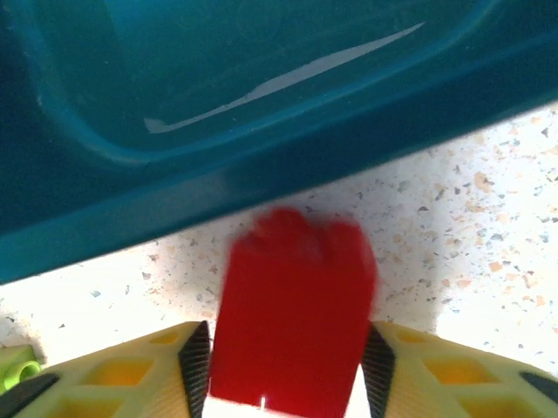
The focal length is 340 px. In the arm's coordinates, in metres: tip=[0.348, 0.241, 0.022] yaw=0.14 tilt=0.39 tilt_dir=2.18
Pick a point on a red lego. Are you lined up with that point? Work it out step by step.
Red lego: pixel (296, 318)
Spot straight below the gripper: (285, 339)
Error right in the picture ≈ 0.005 m
Error up in the picture ≈ 0.010 m
Picture right, in the arm's axes = (cos(yaw), sin(yaw)) = (cos(0.14), sin(0.14)) = (0.990, 0.140)
Picture up, in the arm's axes = (-sin(yaw), cos(yaw)) = (-0.140, 0.990)
Move = error right × picture right + error up × picture up = 0.005 × (0.990, 0.140) + 0.010 × (-0.140, 0.990) = (0.004, 0.011) m
New position = tip + move = (0.348, 0.241) + (0.004, 0.011) = (0.352, 0.252) m
Distance to move = √(0.004² + 0.011²) = 0.012 m
Lined up (within 0.02 m)? 0.012 < 0.02, so yes
